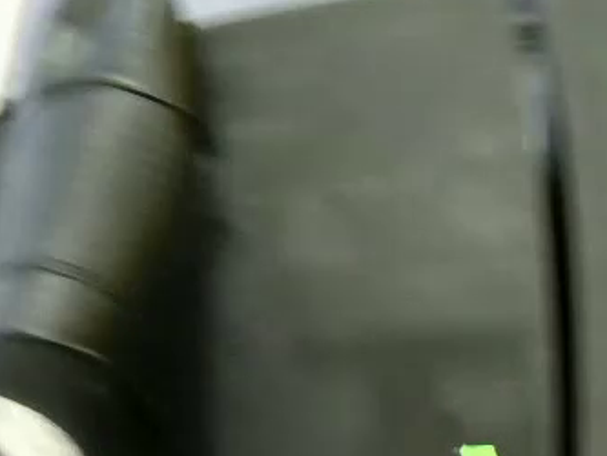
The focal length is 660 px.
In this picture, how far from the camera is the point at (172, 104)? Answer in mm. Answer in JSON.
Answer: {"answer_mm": 221}
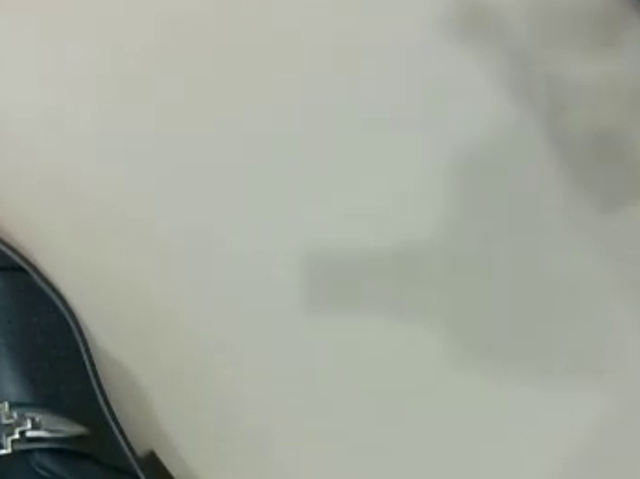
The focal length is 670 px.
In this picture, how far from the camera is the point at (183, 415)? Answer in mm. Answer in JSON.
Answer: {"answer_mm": 337}
